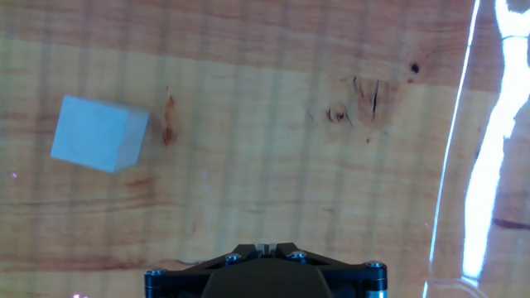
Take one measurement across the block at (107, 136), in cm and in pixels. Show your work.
Real span ≈ 7.7 cm
Endpoints: (58, 124), (140, 144)
Span in the image = √((140 − 58)² + (144 − 124)²) = 84 px
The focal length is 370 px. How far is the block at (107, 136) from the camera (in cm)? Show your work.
Distance = focal length × real span / span in the image = 370 × 7.7 / 84 = 33.9 cm
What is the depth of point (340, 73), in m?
0.395
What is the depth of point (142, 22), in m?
0.388
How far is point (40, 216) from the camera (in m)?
0.408
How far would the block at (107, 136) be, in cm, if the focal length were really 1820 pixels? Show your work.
Distance = focal length × real span / span in the image = 1820 × 7.7 / 84 = 166.8 cm
